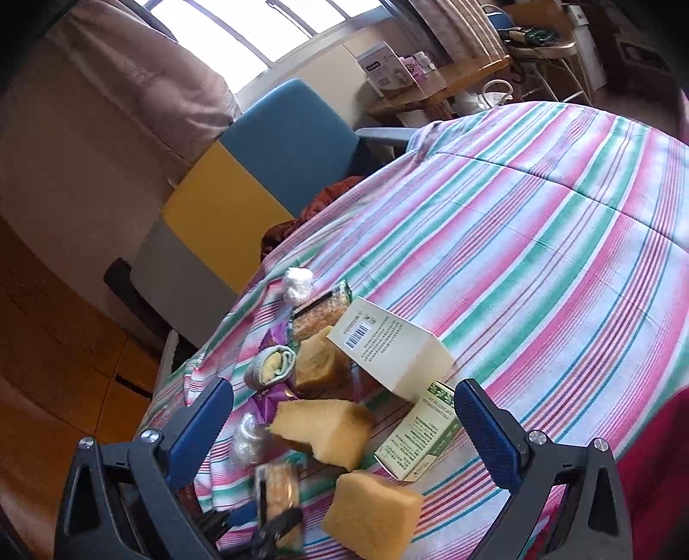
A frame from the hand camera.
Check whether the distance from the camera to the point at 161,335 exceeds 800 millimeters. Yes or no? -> Yes.
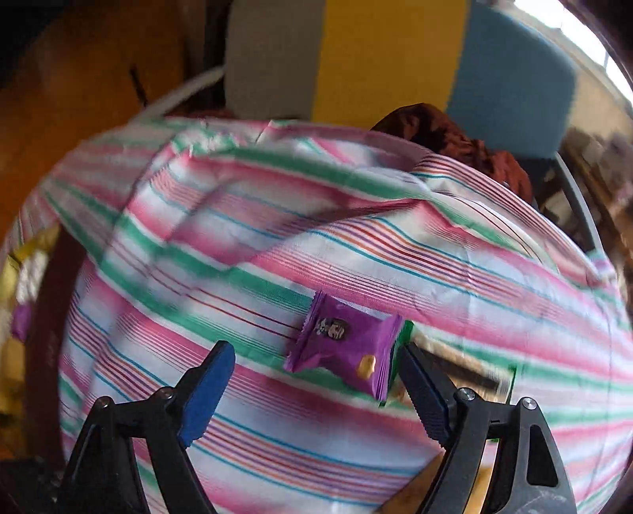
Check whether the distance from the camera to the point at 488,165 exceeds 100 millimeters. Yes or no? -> Yes.
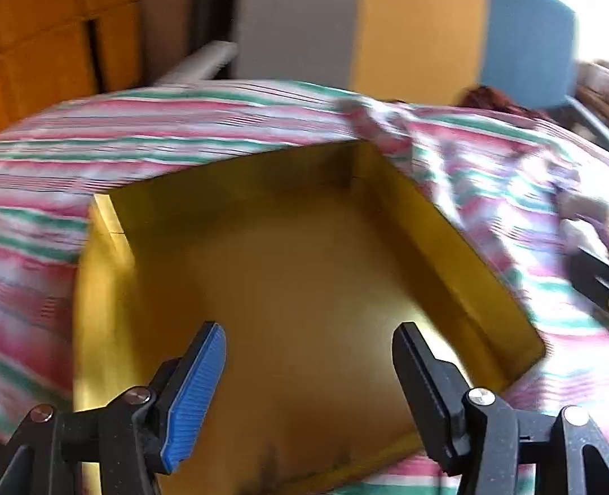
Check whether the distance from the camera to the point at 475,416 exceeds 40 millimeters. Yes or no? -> Yes.
